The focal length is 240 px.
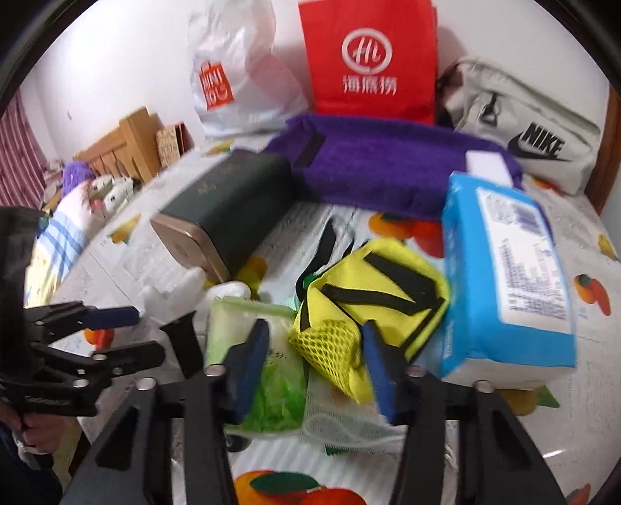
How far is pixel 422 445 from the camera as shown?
0.042 meters

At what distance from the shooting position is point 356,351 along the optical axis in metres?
0.100

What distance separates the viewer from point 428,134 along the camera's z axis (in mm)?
310

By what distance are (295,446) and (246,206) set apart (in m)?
0.175

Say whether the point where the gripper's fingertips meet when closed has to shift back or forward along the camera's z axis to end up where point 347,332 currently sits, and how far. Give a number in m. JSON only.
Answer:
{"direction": "back", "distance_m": 0.026}

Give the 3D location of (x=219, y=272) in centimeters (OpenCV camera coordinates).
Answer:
(-7.5, 0.6, 17.6)

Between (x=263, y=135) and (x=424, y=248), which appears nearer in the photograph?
(x=424, y=248)

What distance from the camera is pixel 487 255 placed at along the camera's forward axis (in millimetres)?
113

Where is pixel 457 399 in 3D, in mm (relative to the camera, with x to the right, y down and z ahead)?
(48, 46, 61)

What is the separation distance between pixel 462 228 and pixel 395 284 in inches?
2.27

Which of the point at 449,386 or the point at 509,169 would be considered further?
the point at 509,169

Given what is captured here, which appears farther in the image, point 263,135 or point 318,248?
point 263,135

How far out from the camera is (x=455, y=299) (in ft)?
0.414

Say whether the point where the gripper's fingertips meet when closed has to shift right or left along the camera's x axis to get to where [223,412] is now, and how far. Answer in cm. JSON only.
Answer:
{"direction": "left", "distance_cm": 3.0}

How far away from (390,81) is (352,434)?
0.454 meters

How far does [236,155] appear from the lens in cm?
22.0

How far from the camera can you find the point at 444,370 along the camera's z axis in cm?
11.3

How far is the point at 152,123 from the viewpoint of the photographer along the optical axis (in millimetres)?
648

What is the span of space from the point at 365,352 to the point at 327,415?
0.168ft

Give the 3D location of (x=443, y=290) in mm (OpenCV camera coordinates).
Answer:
(82, 17, 138)

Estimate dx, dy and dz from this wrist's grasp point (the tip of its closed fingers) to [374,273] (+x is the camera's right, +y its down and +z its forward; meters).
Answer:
(0.037, -0.030, 0.025)

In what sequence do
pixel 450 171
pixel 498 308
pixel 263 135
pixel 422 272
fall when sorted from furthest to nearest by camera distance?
pixel 263 135 > pixel 450 171 > pixel 422 272 > pixel 498 308

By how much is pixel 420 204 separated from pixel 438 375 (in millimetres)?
150

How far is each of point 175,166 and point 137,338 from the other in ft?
1.245

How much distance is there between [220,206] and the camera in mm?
164

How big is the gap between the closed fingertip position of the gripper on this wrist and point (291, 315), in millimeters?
17

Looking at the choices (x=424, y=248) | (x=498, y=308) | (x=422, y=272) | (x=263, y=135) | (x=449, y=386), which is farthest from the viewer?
(x=263, y=135)
